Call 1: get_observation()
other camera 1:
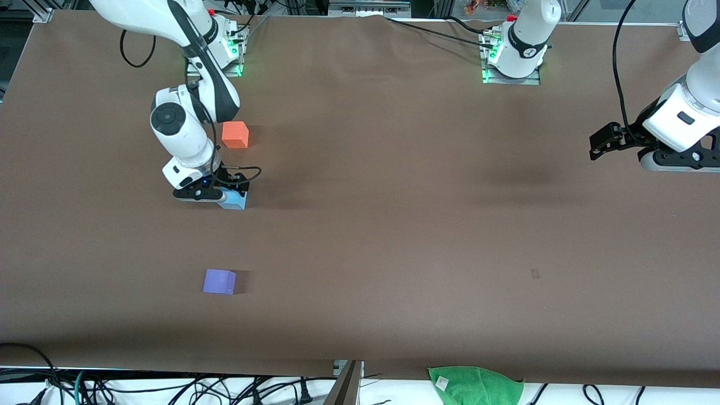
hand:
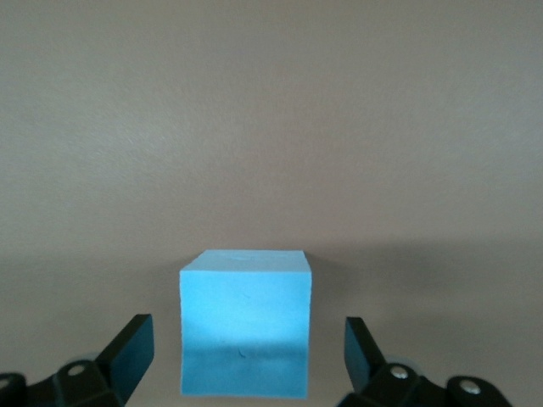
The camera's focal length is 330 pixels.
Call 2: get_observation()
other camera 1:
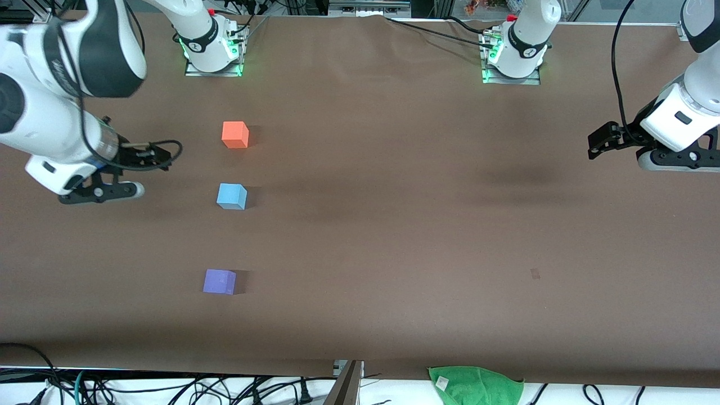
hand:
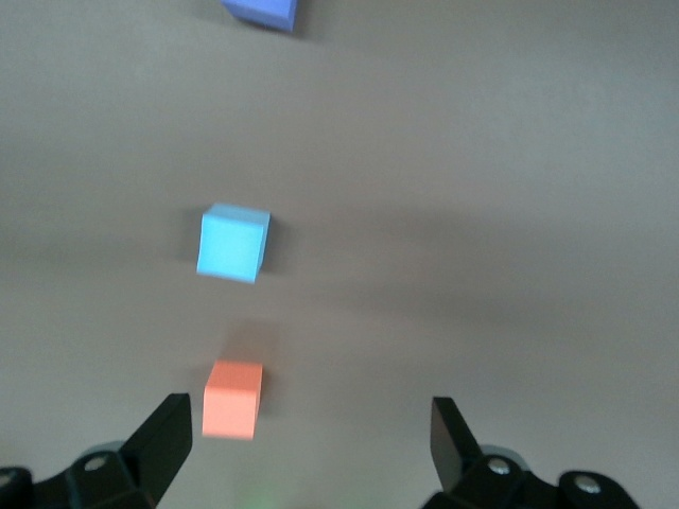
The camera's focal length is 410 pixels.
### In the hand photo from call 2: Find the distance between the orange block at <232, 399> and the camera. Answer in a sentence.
The depth is 0.479 m.

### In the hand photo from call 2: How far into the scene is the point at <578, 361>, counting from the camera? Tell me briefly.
Depth: 0.563 m.

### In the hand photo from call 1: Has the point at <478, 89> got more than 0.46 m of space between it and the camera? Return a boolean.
false

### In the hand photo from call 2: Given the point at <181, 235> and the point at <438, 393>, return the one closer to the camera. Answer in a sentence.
I'd say the point at <181, 235>.

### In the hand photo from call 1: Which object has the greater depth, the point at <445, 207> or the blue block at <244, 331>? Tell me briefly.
Probably the point at <445, 207>.

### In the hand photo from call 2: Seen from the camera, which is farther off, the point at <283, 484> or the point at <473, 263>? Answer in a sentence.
The point at <283, 484> is the farther one.

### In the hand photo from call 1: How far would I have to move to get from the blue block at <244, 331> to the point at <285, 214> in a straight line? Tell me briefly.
Roughly 0.083 m.

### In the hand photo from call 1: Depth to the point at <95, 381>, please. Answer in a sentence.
The point at <95, 381> sits about 0.101 m away.

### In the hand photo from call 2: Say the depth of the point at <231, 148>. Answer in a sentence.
The point at <231, 148> sits about 0.441 m away.

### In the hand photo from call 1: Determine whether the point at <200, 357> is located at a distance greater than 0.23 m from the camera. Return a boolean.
false

